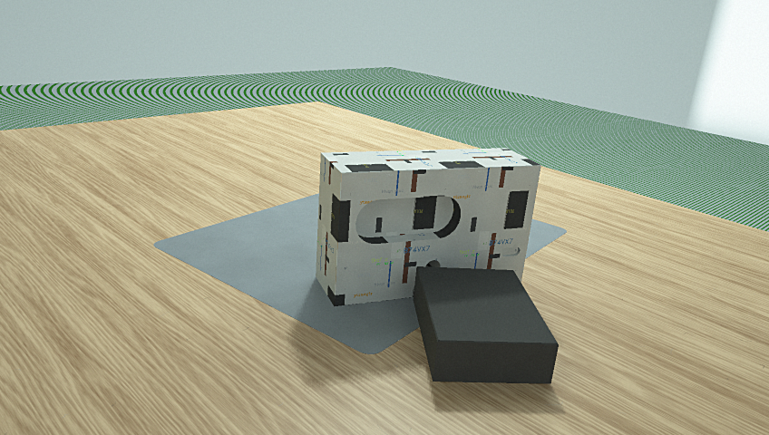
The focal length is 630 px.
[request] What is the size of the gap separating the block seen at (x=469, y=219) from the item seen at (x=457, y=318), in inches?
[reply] 0.2
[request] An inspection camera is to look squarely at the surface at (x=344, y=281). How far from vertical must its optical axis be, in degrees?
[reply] 90
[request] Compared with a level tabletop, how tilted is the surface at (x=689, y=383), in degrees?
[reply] 0
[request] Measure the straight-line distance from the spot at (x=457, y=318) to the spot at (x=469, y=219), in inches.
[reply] 4.4
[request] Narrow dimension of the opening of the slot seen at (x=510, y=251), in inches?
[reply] 0.3
